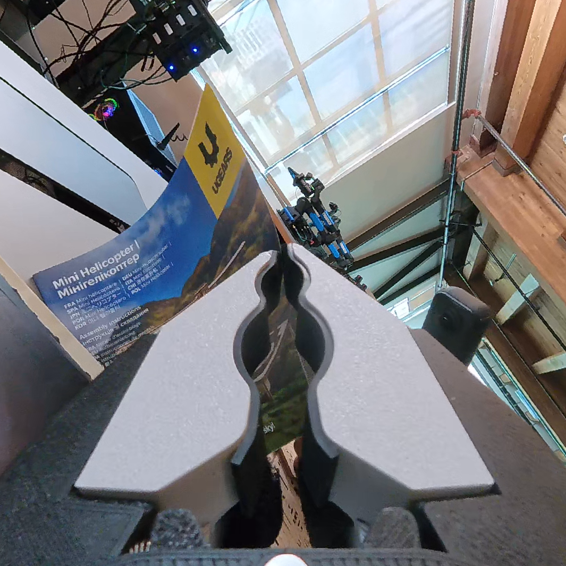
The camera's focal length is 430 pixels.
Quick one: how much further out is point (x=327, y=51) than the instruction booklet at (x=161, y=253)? About 317.5 centimetres.
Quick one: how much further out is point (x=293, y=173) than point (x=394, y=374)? About 258.2 centimetres.
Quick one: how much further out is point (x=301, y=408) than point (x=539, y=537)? About 10.9 centimetres.
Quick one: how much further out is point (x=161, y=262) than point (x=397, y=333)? About 11.0 centimetres.
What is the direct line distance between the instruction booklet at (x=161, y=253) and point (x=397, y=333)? It's about 13.9 centimetres.
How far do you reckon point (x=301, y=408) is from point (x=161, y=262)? It comes to 9.5 centimetres.
